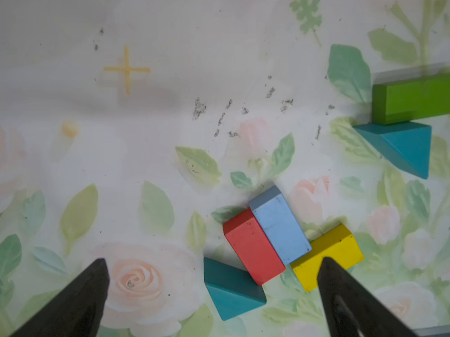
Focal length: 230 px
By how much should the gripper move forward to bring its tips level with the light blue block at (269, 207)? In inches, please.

approximately 3.3 in

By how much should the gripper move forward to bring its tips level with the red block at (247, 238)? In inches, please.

approximately 3.0 in

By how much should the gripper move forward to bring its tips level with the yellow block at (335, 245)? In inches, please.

approximately 3.1 in

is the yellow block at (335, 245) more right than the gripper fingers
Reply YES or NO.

YES

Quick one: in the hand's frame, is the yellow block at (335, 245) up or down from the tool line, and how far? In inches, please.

down 3.0 in

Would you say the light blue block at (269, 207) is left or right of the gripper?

right

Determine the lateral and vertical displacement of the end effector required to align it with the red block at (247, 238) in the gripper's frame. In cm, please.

right 2.6 cm and down 6.6 cm

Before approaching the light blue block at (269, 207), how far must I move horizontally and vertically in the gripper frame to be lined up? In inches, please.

right 1.7 in and down 1.6 in

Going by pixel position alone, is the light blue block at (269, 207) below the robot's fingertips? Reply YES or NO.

NO

